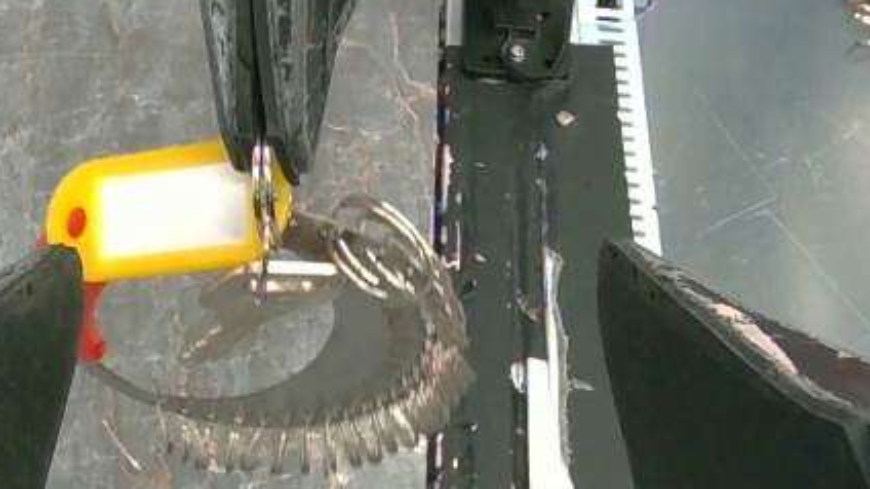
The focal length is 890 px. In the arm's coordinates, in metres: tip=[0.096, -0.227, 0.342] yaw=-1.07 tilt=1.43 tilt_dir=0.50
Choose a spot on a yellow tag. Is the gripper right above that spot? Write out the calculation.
Yellow tag: at (154, 206)
Spot straight below the gripper: (335, 260)
Gap right in the image ≈ -0.031 m
Gap up in the image ≈ 0.009 m
Image right, in the arm's axes = (cos(yaw), sin(yaw)) = (cos(-1.07), sin(-1.07)) = (0.480, -0.877)
Image up, in the arm's axes = (-sin(yaw), cos(yaw)) = (0.877, 0.480)
Move = gap right · image right + gap up · image up = -0.031 · (0.480, -0.877) + 0.009 · (0.877, 0.480) = (-0.007, 0.032) m
New position = tip + move = (0.096, -0.227) + (-0.007, 0.032) = (0.089, -0.195) m
Distance to move = √((-0.007)² + 0.032²) = 0.033 m
Lined up (within 0.02 m)? 0.033 ≥ 0.02, so no
